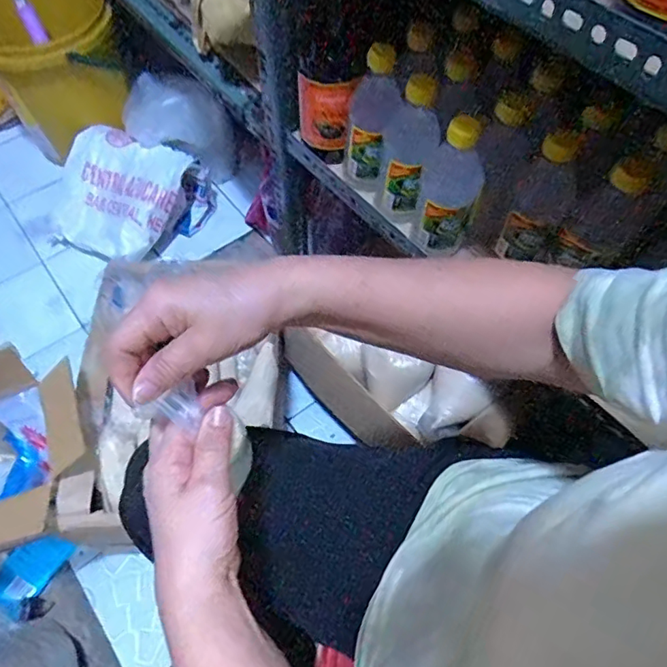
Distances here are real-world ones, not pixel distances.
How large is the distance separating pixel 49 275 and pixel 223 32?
2.110ft

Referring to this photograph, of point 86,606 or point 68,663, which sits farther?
point 86,606

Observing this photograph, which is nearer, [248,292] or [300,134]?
[248,292]

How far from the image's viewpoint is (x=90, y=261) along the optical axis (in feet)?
3.538

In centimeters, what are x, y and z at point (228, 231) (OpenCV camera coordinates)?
(-23.0, -22.4, 116.2)

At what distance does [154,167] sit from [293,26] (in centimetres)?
55.3

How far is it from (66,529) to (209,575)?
1.421 ft

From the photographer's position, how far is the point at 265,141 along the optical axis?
31.21 inches

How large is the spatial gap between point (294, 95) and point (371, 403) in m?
0.431

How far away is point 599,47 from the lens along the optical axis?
1.048 feet

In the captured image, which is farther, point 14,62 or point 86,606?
point 14,62

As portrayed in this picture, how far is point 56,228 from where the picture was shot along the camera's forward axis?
3.687 feet

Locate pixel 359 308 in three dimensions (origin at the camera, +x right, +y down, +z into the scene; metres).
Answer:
(0.017, -0.016, 0.337)

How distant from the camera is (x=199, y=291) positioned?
0.317 m

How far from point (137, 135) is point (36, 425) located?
62.1 centimetres

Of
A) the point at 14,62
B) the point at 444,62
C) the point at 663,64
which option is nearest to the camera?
the point at 663,64

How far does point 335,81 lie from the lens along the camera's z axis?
0.608 metres

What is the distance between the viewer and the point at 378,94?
1.897 feet

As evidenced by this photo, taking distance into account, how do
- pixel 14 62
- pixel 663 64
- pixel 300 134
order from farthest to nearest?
pixel 14 62, pixel 300 134, pixel 663 64

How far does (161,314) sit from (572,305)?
0.797 feet

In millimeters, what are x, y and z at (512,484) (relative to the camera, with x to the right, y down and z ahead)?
(145, 122, 431)

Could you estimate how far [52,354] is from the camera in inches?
38.02

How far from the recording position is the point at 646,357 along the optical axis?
0.878ft
